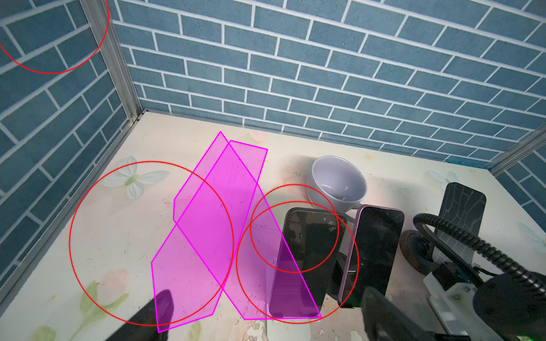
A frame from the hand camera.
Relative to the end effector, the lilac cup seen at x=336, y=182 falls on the right.
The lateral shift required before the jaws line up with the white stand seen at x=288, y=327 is 36 mm to the right.
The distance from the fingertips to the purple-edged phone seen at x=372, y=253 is 244 mm.
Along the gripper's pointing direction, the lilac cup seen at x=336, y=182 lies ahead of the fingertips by 339 mm.
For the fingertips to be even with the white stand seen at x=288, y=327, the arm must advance 106 mm.
